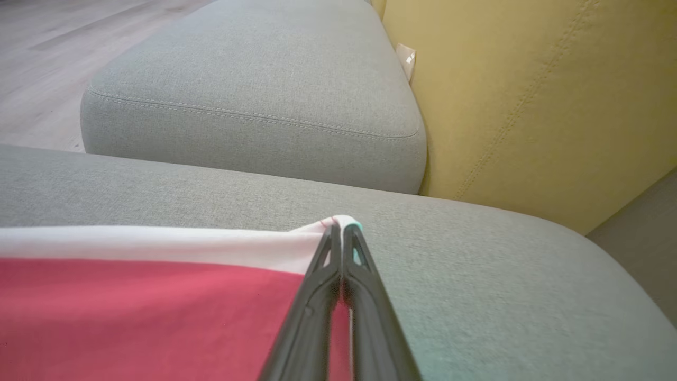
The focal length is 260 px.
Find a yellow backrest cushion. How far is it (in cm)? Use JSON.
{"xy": [543, 81], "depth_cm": 28.3}
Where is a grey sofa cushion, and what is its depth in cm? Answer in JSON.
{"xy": [262, 90], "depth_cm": 38.8}
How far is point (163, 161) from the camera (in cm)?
38.3
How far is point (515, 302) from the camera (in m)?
0.18
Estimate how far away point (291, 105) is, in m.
0.38
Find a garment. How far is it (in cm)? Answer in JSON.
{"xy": [137, 303], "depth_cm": 13.8}
